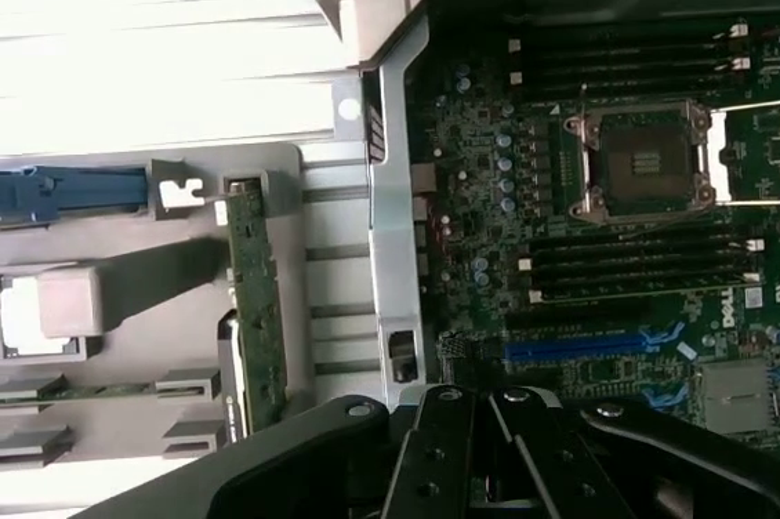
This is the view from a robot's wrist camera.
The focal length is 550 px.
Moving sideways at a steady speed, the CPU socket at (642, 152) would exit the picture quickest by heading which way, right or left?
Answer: right
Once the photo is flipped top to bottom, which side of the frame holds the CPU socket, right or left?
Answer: right
